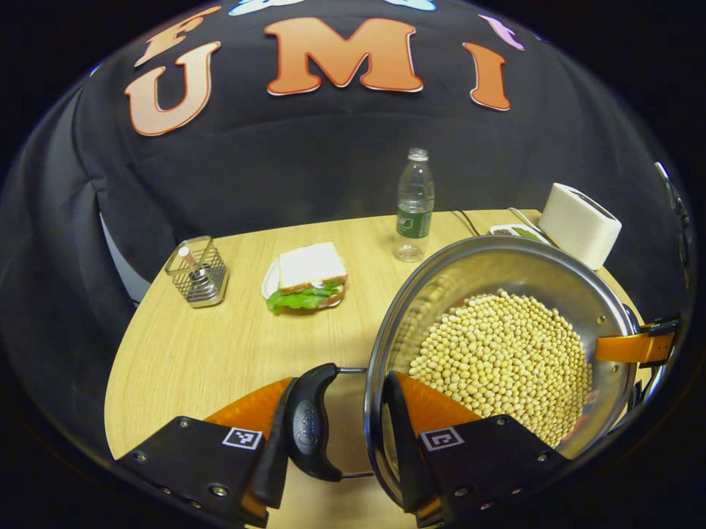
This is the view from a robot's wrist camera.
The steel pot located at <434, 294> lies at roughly 7.4 in from the camera.
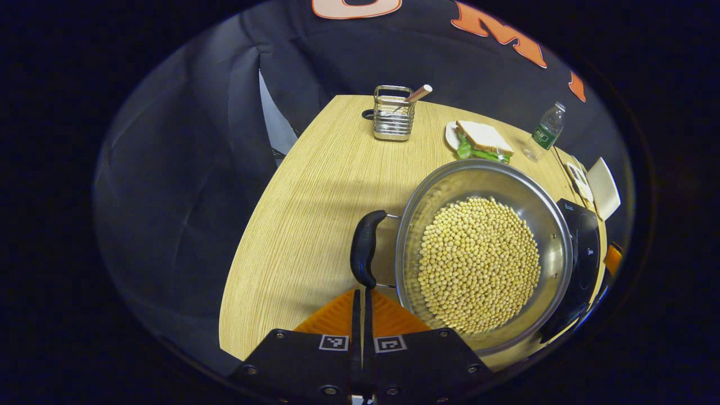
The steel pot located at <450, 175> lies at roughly 7.8 in from the camera.
